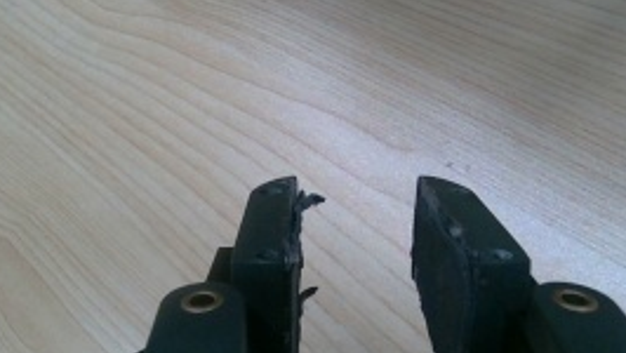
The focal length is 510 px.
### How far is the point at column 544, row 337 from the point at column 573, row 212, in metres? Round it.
Roughly 0.09 m.

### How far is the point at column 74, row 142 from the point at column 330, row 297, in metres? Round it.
Roughly 0.14 m.

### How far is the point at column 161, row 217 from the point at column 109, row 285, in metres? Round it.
Roughly 0.03 m.

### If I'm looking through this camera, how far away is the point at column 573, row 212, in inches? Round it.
Roughly 6 in.

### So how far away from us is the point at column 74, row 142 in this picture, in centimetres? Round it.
Roughly 22 cm.

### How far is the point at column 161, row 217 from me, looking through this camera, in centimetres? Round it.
Roughly 19 cm.

